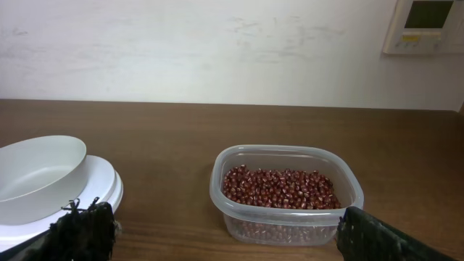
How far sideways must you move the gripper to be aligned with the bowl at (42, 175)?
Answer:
Left 24.8 cm.
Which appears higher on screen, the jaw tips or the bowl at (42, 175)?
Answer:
The bowl at (42, 175).
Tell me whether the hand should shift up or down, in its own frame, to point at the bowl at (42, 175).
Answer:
Down.
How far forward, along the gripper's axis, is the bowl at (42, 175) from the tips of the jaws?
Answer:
18.1 cm.
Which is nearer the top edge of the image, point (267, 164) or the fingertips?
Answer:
Point (267, 164).
